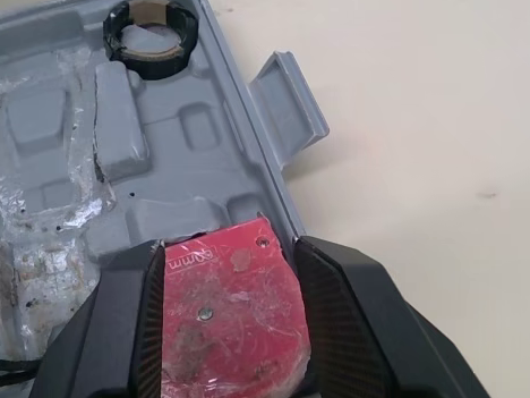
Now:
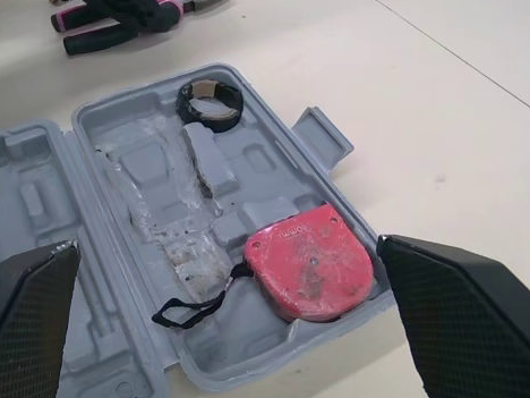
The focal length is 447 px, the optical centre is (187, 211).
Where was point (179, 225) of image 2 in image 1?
[53, 215]
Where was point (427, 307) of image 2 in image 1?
on the gripper
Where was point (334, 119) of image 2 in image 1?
[342, 73]
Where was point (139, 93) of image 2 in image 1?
[54, 11]
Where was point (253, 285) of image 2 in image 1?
hidden
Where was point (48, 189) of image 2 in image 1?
out of view
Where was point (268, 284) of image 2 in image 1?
hidden
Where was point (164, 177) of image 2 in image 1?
[55, 140]
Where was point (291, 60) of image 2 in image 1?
out of view
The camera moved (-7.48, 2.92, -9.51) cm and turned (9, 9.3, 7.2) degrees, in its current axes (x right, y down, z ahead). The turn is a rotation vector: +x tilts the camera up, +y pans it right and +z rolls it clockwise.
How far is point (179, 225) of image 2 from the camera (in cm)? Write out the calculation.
In image 1: (53, 215)
Lens distortion: small
Without the rotation = (53, 215) rotated by (-9, -9.3, -7.2) degrees = (-28, 312)
Parallax in x = -28 - 179 = -207 px
Pixels from centre = -28 - 187 = -215 px
Depth = (focal length * move right - pixels from centre * move ahead) / parallax = (447 * (-7.48) - (-215) * (-9.51)) / (-207) = (-3343.56 - 2044.65) / (-207) = -5388.21 / (-207) = 26.0 cm
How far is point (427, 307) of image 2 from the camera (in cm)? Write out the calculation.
In image 1: it moves with the camera, so can't triangulate
Estimated depth ≈ 8.2 cm
